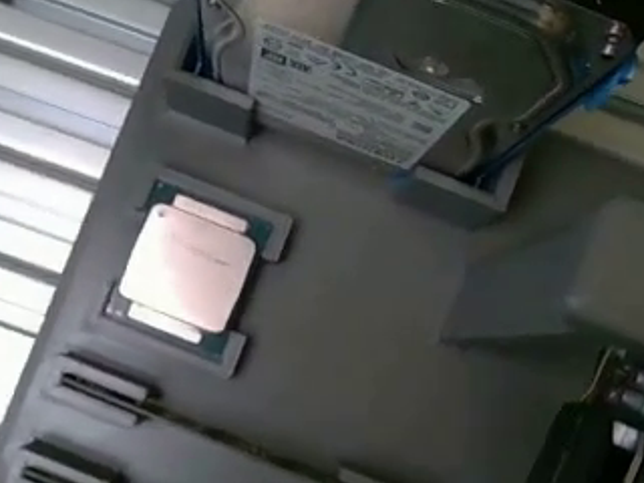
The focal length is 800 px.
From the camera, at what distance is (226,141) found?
311 mm

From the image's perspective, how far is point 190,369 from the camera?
0.297 meters

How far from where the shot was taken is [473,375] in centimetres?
30.9

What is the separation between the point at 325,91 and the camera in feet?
0.821

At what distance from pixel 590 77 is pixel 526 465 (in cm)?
16.8

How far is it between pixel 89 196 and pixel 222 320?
75 mm

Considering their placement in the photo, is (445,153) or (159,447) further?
(159,447)

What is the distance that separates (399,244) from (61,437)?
5.89 inches

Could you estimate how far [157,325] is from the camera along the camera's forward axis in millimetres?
286

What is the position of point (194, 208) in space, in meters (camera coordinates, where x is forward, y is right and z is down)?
(0.294, -0.048, -0.012)

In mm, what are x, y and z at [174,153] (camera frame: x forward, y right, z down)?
(309, -58, -34)

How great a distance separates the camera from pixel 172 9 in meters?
0.320

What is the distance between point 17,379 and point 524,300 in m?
0.192

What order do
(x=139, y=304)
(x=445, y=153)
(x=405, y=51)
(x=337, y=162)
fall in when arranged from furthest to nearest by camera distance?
(x=337, y=162)
(x=139, y=304)
(x=445, y=153)
(x=405, y=51)

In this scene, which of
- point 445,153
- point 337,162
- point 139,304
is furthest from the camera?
point 337,162

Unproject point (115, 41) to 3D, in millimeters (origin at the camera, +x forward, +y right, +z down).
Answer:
(323, -83, -80)

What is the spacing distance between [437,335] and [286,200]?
7.8 centimetres

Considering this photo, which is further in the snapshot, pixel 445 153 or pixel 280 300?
pixel 280 300

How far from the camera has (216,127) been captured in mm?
312

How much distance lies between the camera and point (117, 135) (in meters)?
0.309

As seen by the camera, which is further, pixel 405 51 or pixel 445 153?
pixel 445 153

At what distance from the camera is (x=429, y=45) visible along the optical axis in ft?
0.656

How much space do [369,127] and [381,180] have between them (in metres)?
0.052
